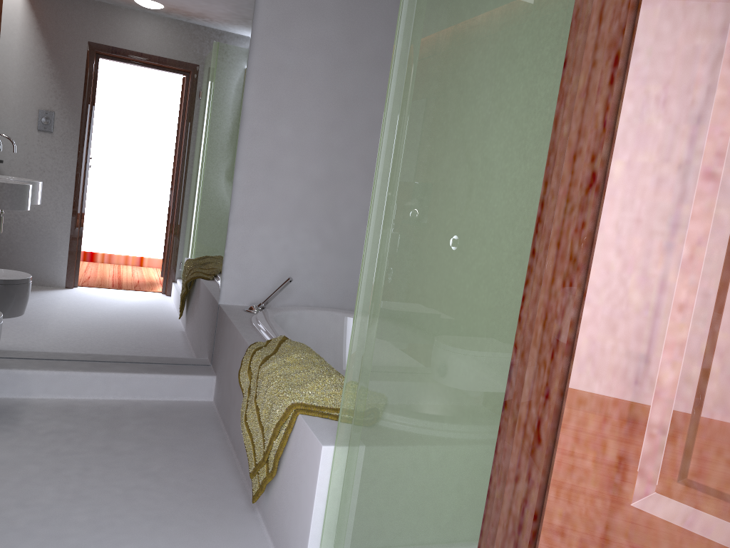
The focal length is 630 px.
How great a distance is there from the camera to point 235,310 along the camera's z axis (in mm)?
3131

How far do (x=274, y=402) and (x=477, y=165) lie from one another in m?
1.11

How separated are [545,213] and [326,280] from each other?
8.71ft

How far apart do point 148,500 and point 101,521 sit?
0.61ft

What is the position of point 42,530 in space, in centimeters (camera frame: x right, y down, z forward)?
(-94, 75, 184)

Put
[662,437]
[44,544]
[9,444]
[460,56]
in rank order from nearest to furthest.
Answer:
[662,437] → [460,56] → [44,544] → [9,444]

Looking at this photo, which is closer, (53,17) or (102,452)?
(102,452)

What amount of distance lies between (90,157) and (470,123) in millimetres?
2248

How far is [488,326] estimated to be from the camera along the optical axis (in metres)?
1.08

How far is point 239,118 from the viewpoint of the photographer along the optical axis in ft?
10.2

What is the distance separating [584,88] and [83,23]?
8.90 feet

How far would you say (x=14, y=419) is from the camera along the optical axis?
2.57 metres

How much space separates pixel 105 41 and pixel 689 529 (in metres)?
2.98

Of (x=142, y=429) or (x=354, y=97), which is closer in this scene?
(x=142, y=429)

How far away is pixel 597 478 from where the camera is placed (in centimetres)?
65

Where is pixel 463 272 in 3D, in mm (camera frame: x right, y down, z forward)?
(182, -2, 1174)

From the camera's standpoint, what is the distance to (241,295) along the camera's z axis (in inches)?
129

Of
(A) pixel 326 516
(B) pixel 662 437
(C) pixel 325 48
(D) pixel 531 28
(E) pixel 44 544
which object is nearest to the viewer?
(B) pixel 662 437

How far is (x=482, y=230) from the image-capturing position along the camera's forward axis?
1.12 m

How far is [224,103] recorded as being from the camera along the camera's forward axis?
3.07 m

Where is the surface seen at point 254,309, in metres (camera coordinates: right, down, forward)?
(-0.55, 0.18, 3.14)

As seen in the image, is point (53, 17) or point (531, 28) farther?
point (53, 17)

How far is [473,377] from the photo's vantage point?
1110 millimetres
